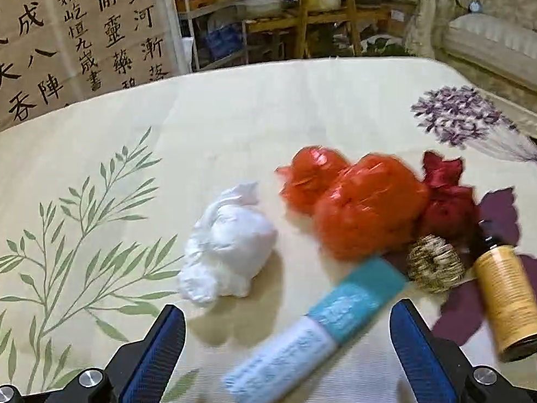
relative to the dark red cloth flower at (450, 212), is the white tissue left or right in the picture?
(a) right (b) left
(b)
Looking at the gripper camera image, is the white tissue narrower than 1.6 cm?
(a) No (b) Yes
(a)
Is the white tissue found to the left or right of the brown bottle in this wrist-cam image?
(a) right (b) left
(b)
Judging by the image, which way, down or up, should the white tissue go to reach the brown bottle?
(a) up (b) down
(b)
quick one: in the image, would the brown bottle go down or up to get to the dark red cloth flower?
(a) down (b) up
(b)
